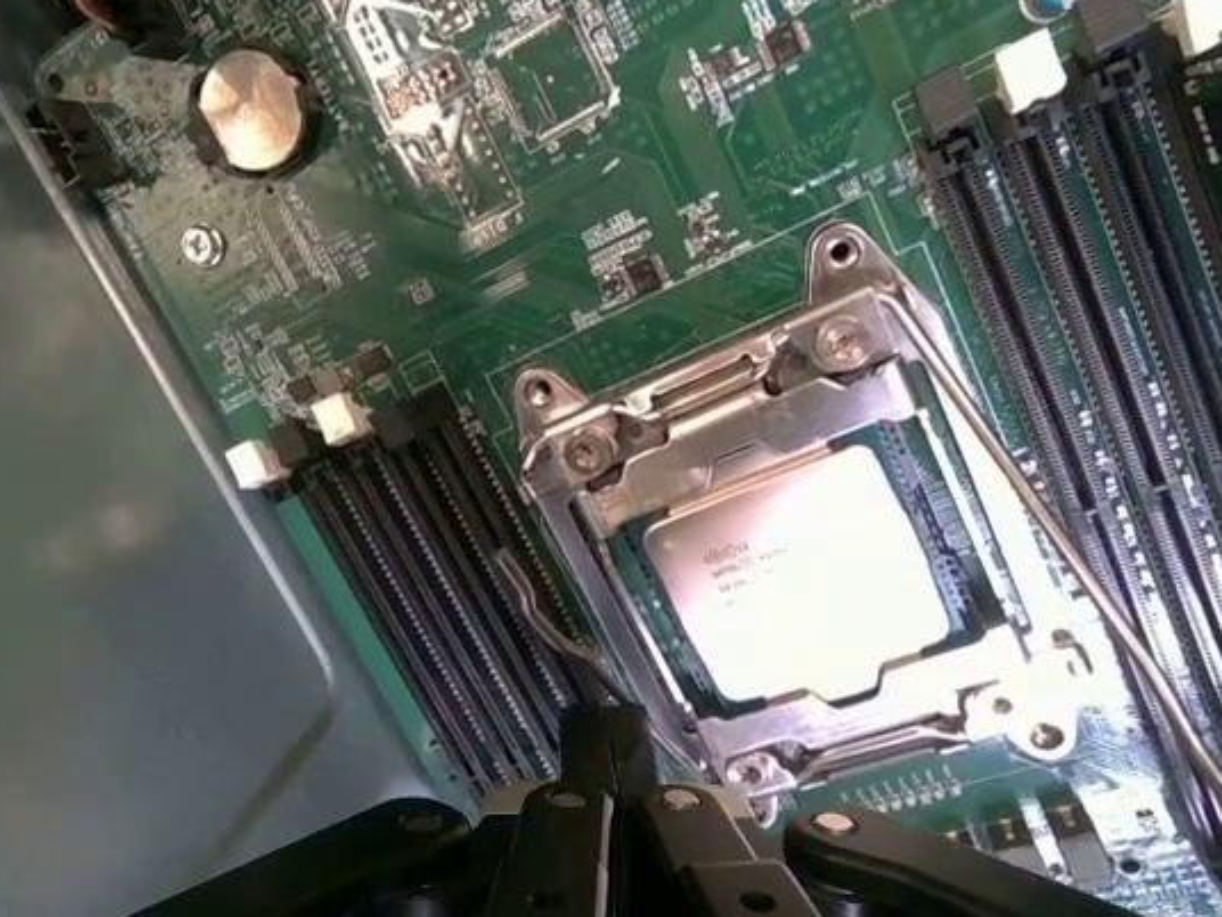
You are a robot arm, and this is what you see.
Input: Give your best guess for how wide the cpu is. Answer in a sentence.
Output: The real width of the cpu is roughly 4.2 centimeters.
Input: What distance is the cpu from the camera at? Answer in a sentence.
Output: The cpu is at a depth of 15.3 centimeters.
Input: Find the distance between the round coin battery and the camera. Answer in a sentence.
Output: The round coin battery lies at roughly 15.4 centimeters from the camera.
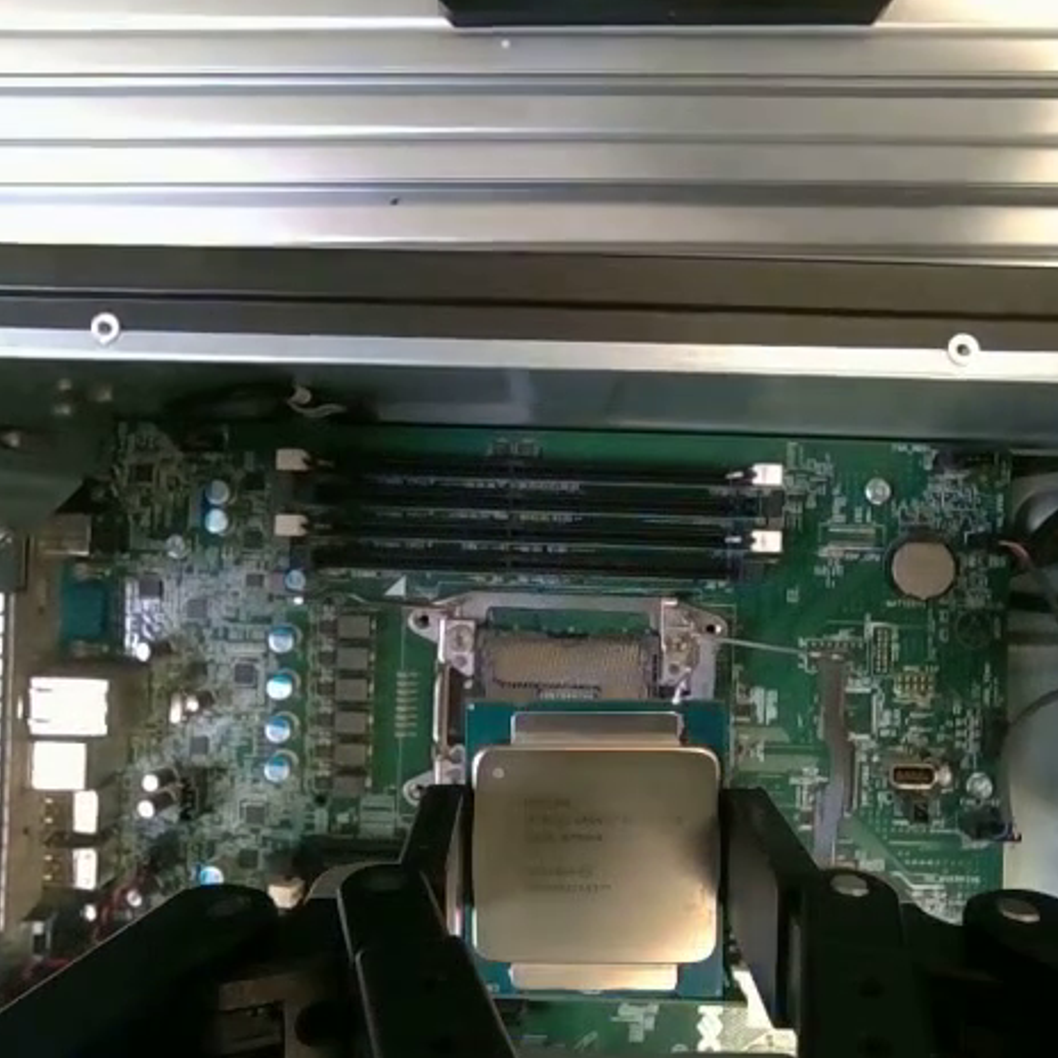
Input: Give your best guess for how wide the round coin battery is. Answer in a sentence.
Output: The real width of the round coin battery is roughly 2.2 centimeters.
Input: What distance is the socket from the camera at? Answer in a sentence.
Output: The socket is at a depth of 28.8 centimeters.
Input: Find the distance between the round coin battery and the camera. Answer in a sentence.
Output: The round coin battery lies at roughly 28.6 centimeters from the camera.
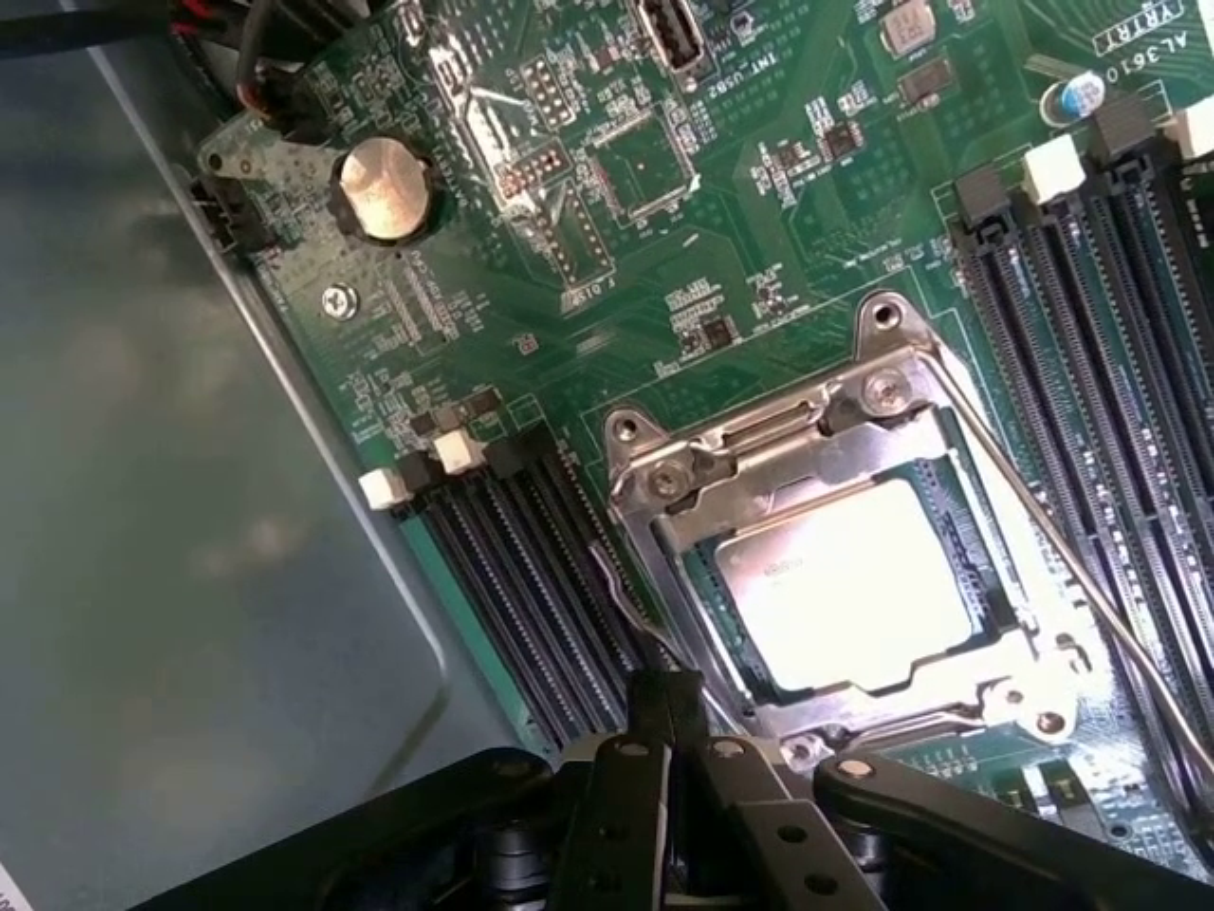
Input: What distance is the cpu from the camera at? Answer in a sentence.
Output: The cpu is at a depth of 15.0 centimeters.
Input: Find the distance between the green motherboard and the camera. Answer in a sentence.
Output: The green motherboard lies at roughly 14.9 centimeters from the camera.
